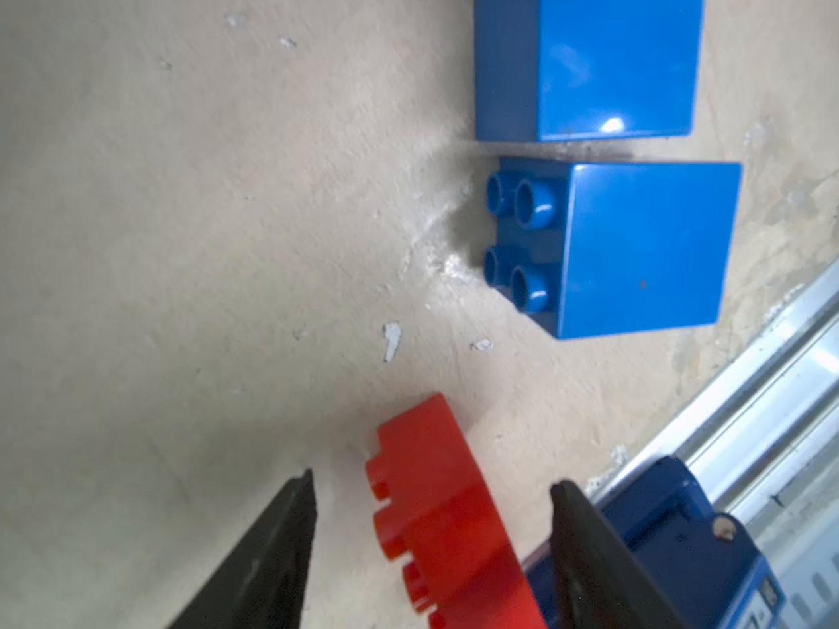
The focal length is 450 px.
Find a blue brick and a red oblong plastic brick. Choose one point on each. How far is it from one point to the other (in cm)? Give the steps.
Blue brick: at (608, 254), depth ≈ 8.4 cm
Red oblong plastic brick: at (440, 519), depth ≈ 8.4 cm
Gap in the image plane ≈ 5.6 cm
Depth gap = 8.4 − 8.4 = 0.0 cm
Distance = √(gap in the image plane² + depth gap²) = √(5.6² + 0.0²) = 5.6 cm
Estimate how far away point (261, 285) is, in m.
0.099
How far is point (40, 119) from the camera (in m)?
0.084
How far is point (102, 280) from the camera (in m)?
0.092
